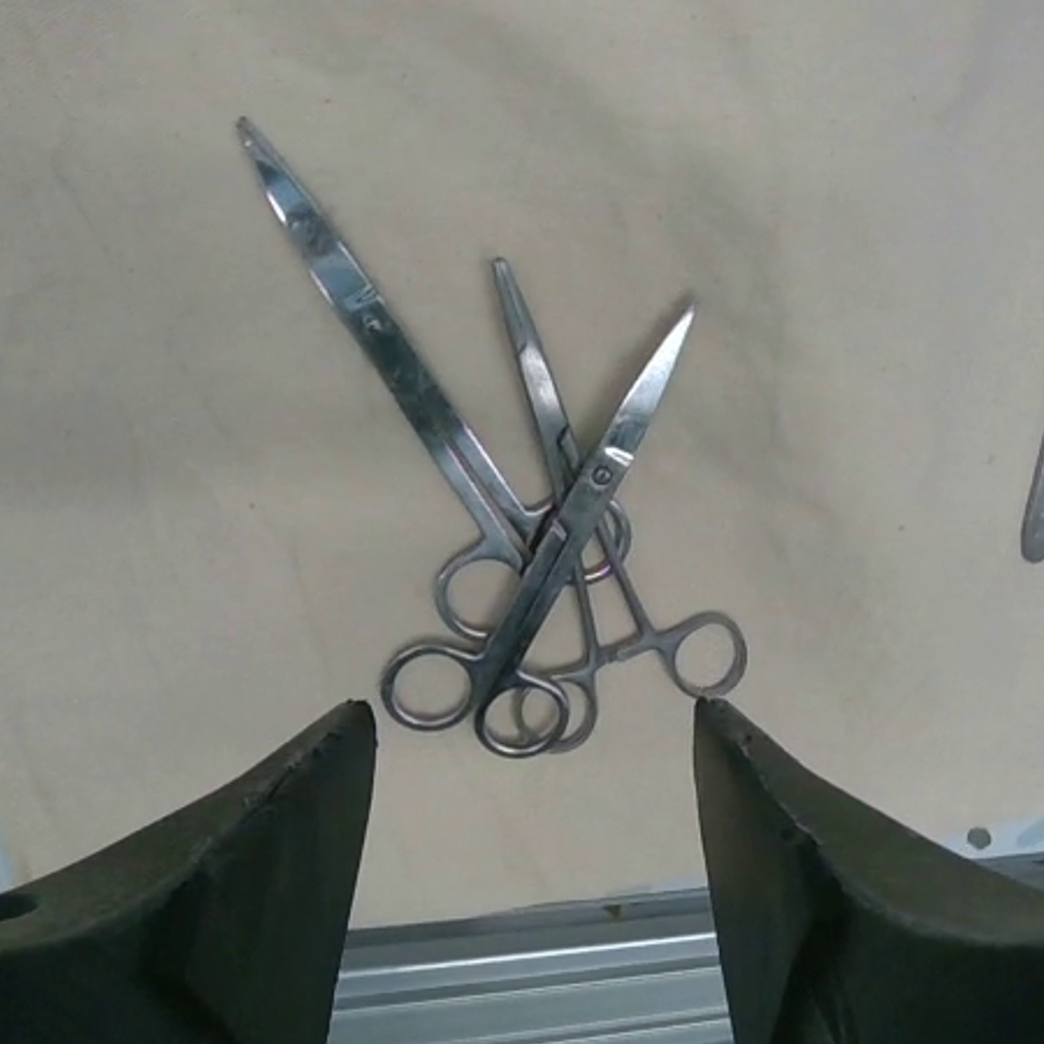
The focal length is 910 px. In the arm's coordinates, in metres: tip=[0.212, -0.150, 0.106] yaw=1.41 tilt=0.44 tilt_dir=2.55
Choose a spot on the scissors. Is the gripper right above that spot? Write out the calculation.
Scissors: pixel (506, 523)
Spot straight below the gripper: (477, 505)
Error right in the image: about 0.008 m
Error up in the image: about -0.006 m
Image right, in the arm's axes = (cos(yaw), sin(yaw)) = (cos(1.41), sin(1.41)) = (0.160, 0.987)
Image up, in the arm's axes = (-sin(yaw), cos(yaw)) = (-0.987, 0.160)
Move = error right * image right + error up * image up = 0.008 * (0.160, 0.987) + (-0.006) * (-0.987, 0.160) = (0.007, 0.007) m
New position = tip + move = (0.212, -0.150) + (0.007, 0.007) = (0.219, -0.143) m
Distance to move = sqrt(0.007^2 + 0.007^2) = 0.010 m
Lined up (within 0.02 m)? 0.010 < 0.02, so yes
